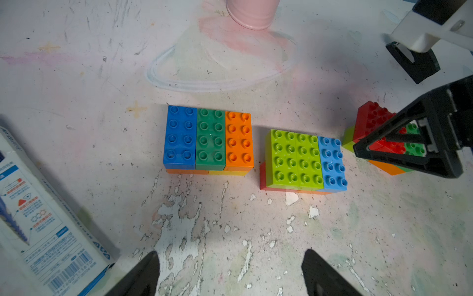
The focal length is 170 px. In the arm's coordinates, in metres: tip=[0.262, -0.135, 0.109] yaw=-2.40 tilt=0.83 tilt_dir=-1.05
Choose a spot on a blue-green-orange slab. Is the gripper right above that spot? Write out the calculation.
Blue-green-orange slab: at (209, 138)
Spot straight below the gripper: (211, 236)
Error right in the image ≈ -0.010 m
Error up in the image ≈ 0.096 m
Image right, in the arm's axes = (cos(yaw), sin(yaw)) = (cos(-2.40), sin(-2.40)) = (-0.737, -0.675)
Image up, in the arm's axes = (-sin(yaw), cos(yaw)) = (0.675, -0.737)
Move = error right * image right + error up * image up = -0.010 * (-0.737, -0.675) + 0.096 * (0.675, -0.737) = (0.072, -0.064) m
New position = tip + move = (0.262, -0.135) + (0.072, -0.064) = (0.334, -0.199) m
Length of the move = sqrt(0.072^2 + (-0.064)^2) = 0.096 m
Lined up (within 0.02 m)? 0.096 >= 0.02, so no
